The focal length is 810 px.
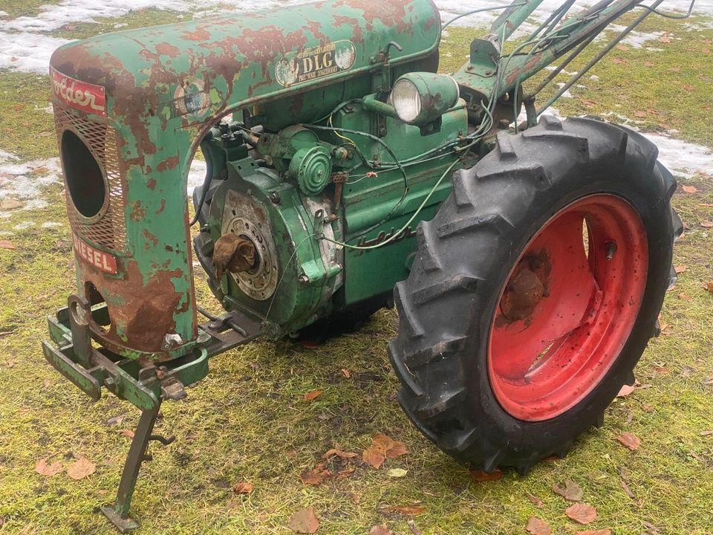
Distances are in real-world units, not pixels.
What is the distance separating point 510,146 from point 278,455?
1.55 metres

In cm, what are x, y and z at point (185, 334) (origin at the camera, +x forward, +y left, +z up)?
(283, 60, -24)

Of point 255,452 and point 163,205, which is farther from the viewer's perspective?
point 255,452

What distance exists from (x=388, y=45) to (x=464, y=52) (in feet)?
18.3

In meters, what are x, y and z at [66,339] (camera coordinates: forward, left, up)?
(2.92, 1.05, -0.26)

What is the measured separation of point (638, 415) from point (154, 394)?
83.0 inches

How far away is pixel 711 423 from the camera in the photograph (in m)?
3.50

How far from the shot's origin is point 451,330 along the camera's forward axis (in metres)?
2.72

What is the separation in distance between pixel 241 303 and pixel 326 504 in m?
0.91

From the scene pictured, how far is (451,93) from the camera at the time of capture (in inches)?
117

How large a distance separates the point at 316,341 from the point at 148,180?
163cm

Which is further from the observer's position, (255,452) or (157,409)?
(255,452)

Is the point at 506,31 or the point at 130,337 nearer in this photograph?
the point at 130,337

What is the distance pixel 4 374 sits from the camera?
3764mm

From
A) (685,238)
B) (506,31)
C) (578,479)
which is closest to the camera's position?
(578,479)

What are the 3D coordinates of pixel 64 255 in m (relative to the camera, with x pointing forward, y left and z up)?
(4.78, 1.73, 0.07)

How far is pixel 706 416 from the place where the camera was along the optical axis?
3541 millimetres

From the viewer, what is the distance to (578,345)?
348 centimetres

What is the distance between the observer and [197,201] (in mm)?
3580

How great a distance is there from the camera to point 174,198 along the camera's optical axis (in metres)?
2.64

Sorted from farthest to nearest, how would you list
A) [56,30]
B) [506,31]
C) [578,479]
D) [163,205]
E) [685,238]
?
1. [56,30]
2. [685,238]
3. [506,31]
4. [578,479]
5. [163,205]

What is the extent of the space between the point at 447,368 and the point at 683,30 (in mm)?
8375

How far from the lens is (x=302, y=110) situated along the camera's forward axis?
3.05 m
